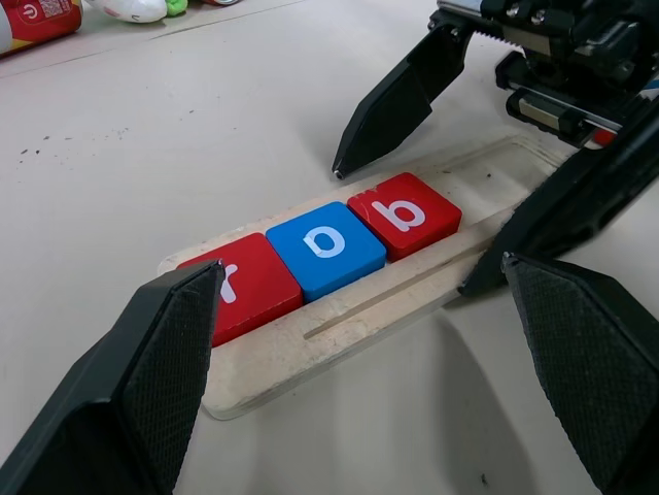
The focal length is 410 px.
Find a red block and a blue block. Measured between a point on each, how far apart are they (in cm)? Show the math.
Red block: pixel (408, 216), depth ~ 15.0 cm
Blue block: pixel (323, 262), depth ~ 13.6 cm
Gap across the image ~ 3.5 cm
Depth gap = 15.0 - 13.6 = 1.4 cm
Total distance = sqrt(gap across the image**2 + depth gap**2) = sqrt(3.5**2 + 1.4**2) = 3.8 cm
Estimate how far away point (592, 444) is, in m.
0.069
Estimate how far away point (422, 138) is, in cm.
20.5
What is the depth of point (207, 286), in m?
0.094
